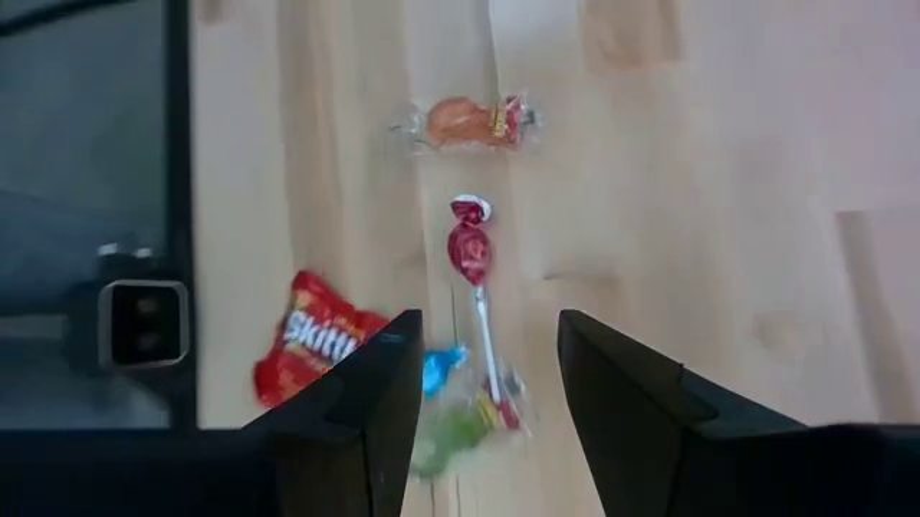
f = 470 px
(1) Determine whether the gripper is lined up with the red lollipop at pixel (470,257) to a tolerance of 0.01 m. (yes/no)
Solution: No.
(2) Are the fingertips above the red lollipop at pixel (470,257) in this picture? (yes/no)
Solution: No.
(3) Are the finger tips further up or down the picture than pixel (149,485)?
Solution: Up.
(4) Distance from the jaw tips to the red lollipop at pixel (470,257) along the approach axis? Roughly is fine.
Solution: 0.11 m.
